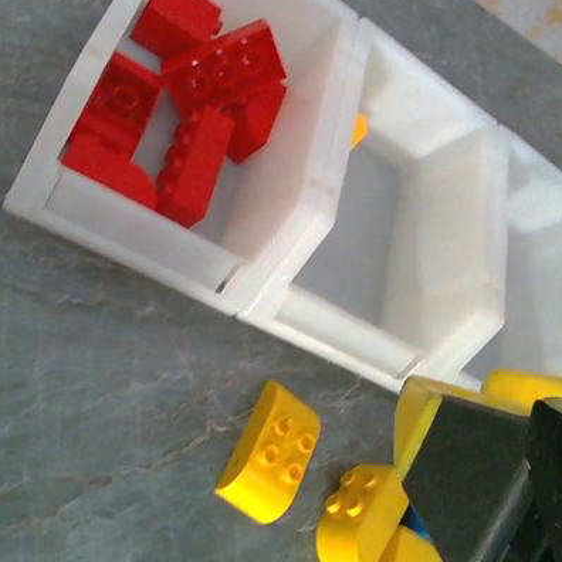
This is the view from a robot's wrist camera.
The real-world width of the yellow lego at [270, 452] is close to 4 centimetres.
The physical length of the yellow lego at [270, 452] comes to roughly 6 centimetres.
